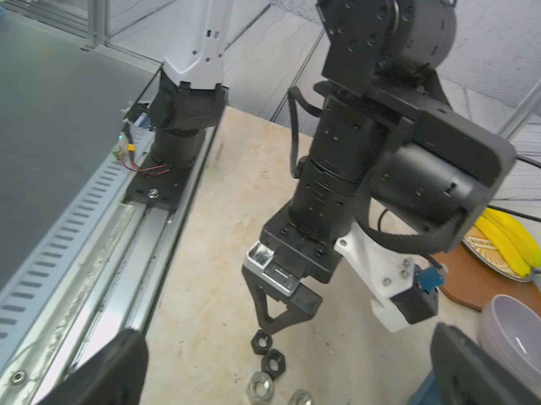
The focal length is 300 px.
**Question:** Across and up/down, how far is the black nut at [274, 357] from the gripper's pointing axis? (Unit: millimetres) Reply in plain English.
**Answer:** To center the black nut at [274, 357] on the tool axis, the gripper moves 20 millimetres to the left and 229 millimetres down.

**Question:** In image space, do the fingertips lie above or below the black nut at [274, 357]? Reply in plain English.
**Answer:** The fingertips appear above the black nut at [274, 357] in the picture.

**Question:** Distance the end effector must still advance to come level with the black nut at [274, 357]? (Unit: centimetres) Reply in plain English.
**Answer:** To be level with the black nut at [274, 357], the gripper must still advance 13.8 centimetres.

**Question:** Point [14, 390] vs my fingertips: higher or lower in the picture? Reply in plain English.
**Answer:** In the picture, point [14, 390] appears lower than the fingertips.

